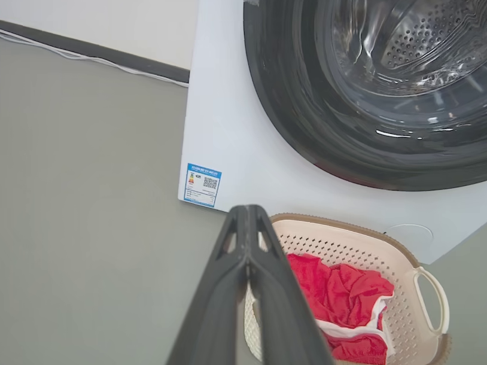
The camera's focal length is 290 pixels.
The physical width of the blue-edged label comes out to 65 mm.
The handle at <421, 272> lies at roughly 486 mm from the camera.
